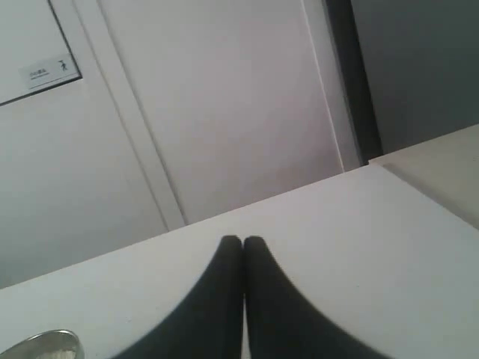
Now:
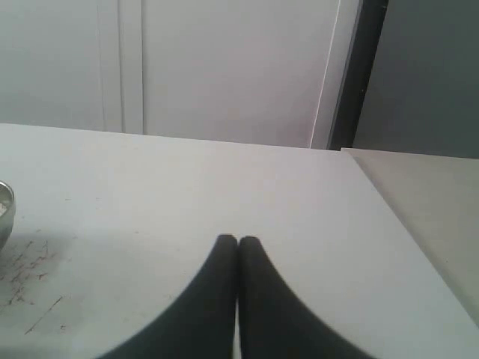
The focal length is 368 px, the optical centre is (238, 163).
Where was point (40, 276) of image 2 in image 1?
out of view
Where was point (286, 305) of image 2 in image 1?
on the gripper
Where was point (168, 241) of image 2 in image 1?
hidden
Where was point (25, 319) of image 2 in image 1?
out of view
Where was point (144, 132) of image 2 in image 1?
[185, 220]
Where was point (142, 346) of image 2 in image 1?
on the gripper
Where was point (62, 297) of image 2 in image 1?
out of view
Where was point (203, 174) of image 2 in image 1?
hidden
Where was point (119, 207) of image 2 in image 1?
hidden
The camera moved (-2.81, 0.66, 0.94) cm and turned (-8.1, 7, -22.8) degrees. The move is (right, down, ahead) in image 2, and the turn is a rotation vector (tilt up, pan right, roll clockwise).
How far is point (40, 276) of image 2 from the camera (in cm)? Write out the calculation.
In image 1: out of view, so can't triangulate
Depth: about 36.5 cm
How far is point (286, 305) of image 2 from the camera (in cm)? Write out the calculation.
In image 1: it moves with the camera, so can't triangulate
Depth: about 7.5 cm
